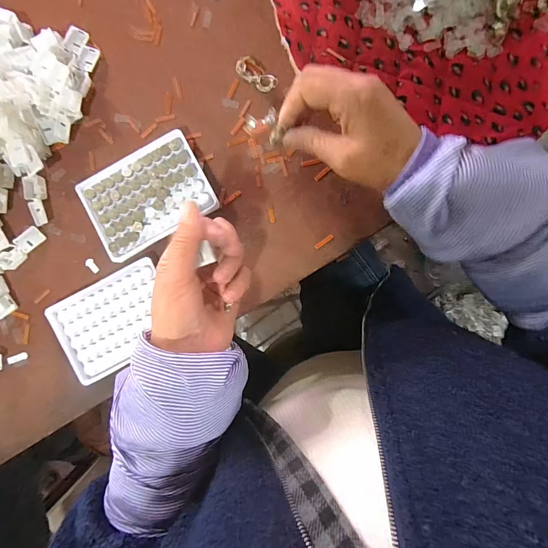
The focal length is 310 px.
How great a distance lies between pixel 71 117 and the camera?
34.4cm

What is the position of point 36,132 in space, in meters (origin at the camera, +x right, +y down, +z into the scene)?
(-0.264, -0.157, 0.347)

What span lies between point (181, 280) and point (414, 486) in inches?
8.20

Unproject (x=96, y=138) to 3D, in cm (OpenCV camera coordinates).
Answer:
(-20.2, -15.3, 35.5)

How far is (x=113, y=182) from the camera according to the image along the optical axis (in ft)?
1.105

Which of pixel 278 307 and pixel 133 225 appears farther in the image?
pixel 278 307

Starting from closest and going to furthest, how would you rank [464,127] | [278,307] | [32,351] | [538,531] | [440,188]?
[538,531], [440,188], [464,127], [32,351], [278,307]

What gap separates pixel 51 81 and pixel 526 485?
1.697 ft

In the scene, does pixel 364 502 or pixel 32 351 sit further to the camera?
pixel 32 351

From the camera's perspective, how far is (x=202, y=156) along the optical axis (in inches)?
13.62

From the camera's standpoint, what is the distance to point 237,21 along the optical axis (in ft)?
1.143

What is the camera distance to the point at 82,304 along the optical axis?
34.5cm

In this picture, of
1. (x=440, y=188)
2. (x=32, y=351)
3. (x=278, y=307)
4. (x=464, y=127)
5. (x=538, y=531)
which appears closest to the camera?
(x=538, y=531)

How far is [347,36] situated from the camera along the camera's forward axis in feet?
1.082

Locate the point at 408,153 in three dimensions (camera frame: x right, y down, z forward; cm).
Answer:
(9.9, -8.9, 22.9)

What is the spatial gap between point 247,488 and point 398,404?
13.0 cm

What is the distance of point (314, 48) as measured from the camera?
0.328 meters

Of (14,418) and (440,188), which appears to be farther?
(14,418)

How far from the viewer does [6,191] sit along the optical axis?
1.160 feet

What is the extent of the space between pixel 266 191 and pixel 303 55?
14.3 cm

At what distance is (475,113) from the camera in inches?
12.68

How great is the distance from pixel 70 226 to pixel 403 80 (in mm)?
395

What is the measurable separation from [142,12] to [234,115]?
16.0 cm
